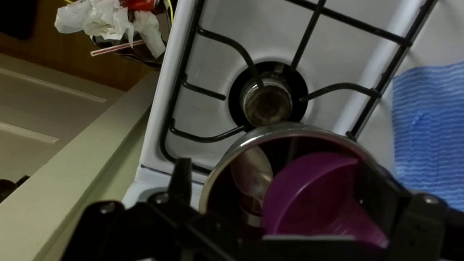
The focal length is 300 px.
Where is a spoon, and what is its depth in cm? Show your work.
Position in the image: (251, 169)
Edges: (238, 188), (270, 166)
Size in the image = sqrt((270 - 238)^2 + (188 - 166)^2) = 39 px
Actual size: about 4.0 cm
Depth = focal length * actual size / size in the image = 300 * 4.0 / 39 = 30.8 cm
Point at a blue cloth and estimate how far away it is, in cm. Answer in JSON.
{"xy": [435, 90], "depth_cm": 34.2}
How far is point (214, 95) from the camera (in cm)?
33.6
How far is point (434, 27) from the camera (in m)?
0.32
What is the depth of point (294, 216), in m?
0.29
